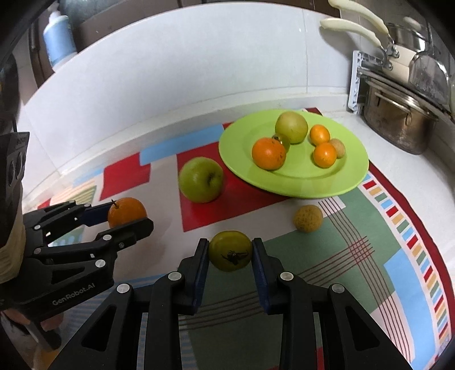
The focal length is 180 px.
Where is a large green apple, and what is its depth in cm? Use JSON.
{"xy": [201, 176], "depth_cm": 17.0}
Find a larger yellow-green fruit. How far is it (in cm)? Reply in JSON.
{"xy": [293, 125], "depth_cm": 21.6}
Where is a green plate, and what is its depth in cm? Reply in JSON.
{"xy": [301, 179], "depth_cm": 19.3}
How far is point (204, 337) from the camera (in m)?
0.10
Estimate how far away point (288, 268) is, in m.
0.14
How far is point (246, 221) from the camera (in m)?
0.17
